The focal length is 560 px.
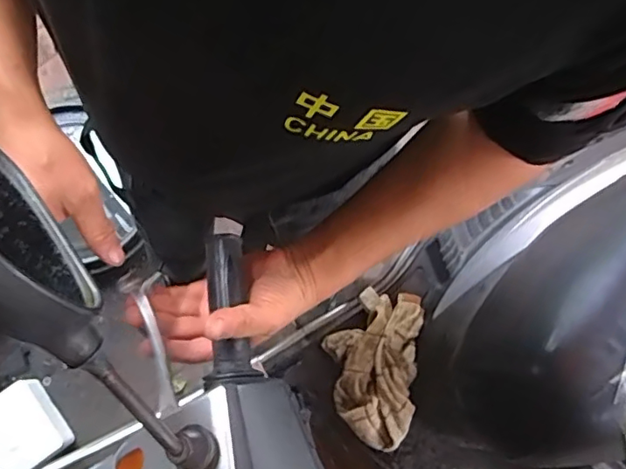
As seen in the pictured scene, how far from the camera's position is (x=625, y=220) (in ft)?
2.47

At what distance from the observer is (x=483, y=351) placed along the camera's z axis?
75.5 cm

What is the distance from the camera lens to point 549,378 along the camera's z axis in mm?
683

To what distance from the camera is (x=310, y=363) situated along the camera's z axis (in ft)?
3.53

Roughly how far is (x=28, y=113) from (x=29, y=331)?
0.19m

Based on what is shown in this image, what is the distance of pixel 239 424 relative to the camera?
0.37 m

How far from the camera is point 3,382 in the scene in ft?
4.40

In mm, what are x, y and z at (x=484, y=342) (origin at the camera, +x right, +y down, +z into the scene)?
(226, 145, 760)

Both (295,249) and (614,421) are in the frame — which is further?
(614,421)

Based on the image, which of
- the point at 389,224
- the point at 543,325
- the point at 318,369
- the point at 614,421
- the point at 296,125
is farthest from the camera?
the point at 318,369

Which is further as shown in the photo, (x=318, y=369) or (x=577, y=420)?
(x=318, y=369)

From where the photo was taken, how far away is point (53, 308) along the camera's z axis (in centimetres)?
25.4

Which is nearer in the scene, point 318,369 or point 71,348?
point 71,348

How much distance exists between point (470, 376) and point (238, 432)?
0.47m

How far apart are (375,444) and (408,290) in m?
0.29

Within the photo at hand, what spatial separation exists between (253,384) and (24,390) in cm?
116.3

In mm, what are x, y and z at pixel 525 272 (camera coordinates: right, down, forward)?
(287, 52, 789)

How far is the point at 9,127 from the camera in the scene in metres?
0.37

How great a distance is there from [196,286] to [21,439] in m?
1.08

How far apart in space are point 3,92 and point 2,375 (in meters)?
1.21

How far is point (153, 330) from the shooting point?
1.459 ft

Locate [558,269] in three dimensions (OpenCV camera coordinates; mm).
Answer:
(317, 47, 762)

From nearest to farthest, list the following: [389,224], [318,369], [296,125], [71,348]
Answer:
[71,348] → [296,125] → [389,224] → [318,369]
